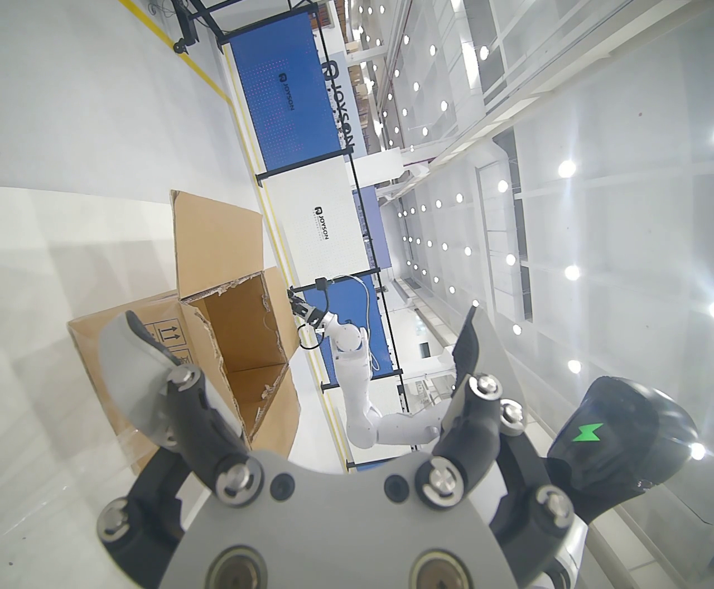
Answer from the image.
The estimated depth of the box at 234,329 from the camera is 0.621 m.
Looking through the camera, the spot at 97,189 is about 1.039 m away.
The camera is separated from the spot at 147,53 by 1.520 m.
